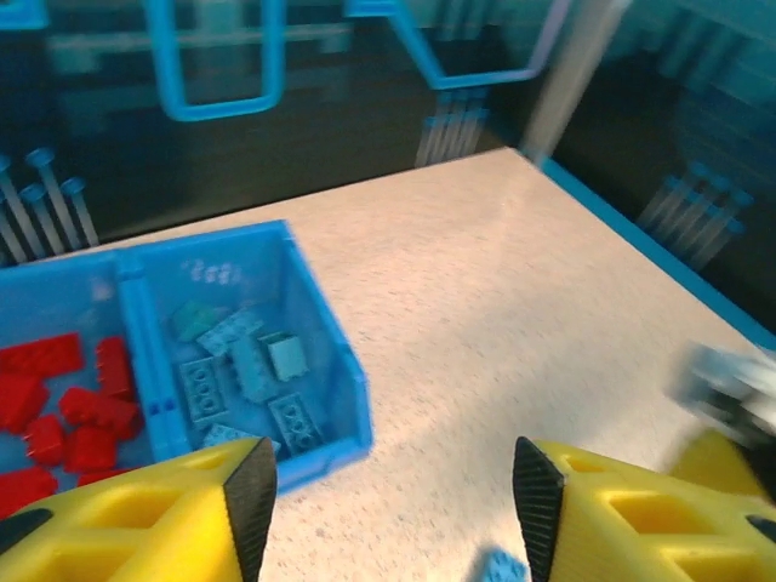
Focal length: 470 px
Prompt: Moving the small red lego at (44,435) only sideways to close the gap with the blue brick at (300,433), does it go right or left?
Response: right

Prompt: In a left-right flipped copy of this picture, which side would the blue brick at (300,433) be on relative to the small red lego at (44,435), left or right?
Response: left

